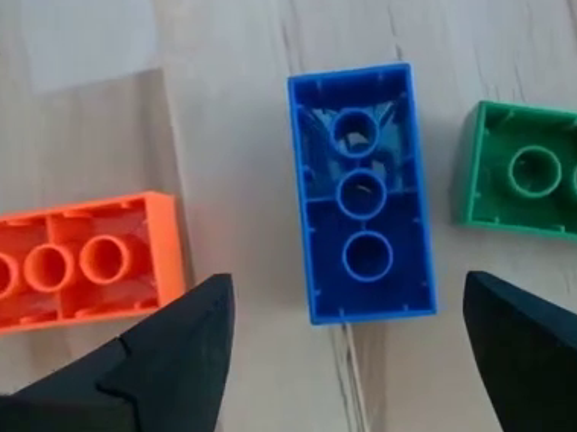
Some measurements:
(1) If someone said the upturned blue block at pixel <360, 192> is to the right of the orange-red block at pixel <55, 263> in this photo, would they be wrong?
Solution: no
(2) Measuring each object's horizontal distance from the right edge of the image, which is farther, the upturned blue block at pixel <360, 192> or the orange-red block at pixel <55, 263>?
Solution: the orange-red block
